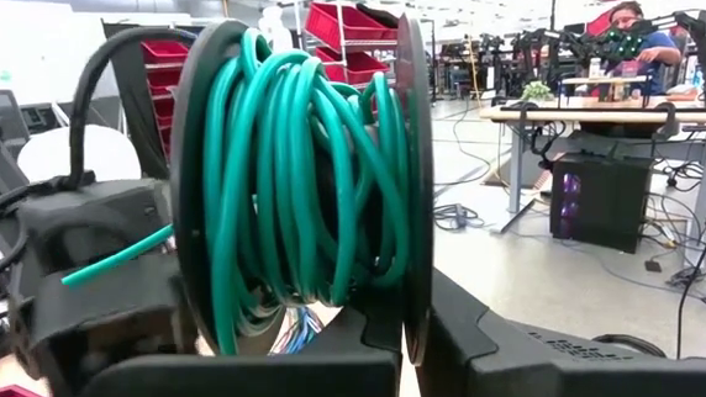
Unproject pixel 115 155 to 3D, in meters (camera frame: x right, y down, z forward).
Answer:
(-1.021, -0.183, 1.749)

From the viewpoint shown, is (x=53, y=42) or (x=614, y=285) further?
(x=53, y=42)

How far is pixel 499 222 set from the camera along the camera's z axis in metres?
2.644

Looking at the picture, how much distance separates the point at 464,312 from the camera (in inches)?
2.81

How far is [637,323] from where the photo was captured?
1.583 meters

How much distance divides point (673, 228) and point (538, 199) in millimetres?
874

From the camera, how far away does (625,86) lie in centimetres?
206.1

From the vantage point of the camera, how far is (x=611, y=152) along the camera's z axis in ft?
6.950

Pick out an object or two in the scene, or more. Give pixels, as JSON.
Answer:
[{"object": "black spool", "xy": [416, 164]}]

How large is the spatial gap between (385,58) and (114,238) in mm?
3637

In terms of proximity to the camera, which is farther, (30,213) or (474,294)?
(474,294)

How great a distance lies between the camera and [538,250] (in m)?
2.237

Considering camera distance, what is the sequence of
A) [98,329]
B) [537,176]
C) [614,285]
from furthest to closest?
[537,176] → [614,285] → [98,329]

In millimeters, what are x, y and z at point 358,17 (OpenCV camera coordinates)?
(46, -1414, 3136)

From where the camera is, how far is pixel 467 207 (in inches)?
115.36

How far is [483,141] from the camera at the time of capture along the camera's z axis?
428.9 cm

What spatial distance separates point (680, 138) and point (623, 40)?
59.9cm

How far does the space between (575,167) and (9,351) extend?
95.08 inches
